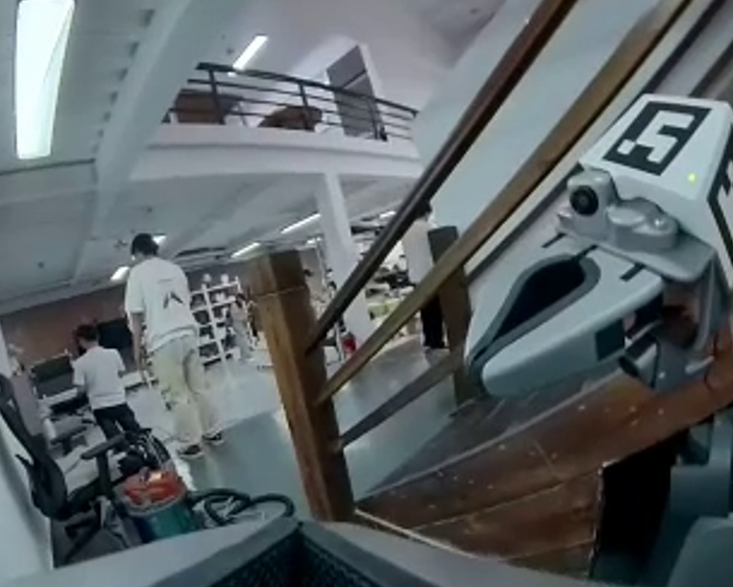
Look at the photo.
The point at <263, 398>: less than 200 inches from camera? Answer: Yep
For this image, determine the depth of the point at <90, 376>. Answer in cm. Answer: That's 267.7 centimeters.
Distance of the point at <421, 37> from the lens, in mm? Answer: 4869 millimeters, roughly.
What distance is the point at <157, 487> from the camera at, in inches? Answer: Its depth is about 54.4 inches.
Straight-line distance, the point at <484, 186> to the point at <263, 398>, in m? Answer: roughly 3.336 meters
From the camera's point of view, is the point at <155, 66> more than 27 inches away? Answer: Yep
